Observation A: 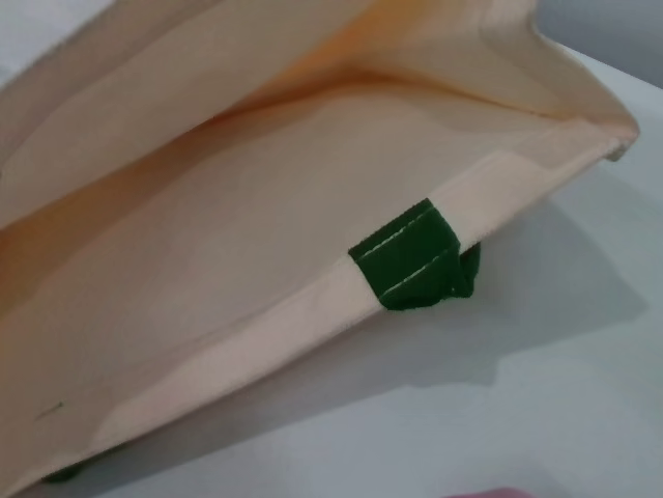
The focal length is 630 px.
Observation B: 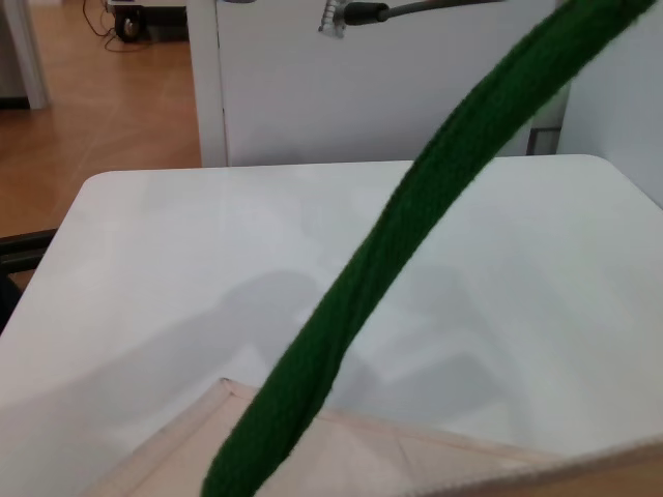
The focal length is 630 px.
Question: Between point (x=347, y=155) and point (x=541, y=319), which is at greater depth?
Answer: point (x=347, y=155)

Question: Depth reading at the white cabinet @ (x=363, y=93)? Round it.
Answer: 72 centimetres

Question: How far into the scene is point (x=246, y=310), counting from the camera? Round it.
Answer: 48 centimetres

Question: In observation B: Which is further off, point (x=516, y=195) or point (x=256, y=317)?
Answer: point (x=516, y=195)

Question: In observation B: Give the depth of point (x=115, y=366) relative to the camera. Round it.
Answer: 42 centimetres

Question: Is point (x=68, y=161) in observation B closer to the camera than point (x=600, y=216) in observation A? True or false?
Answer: false

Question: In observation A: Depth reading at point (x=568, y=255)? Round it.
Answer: 31 centimetres

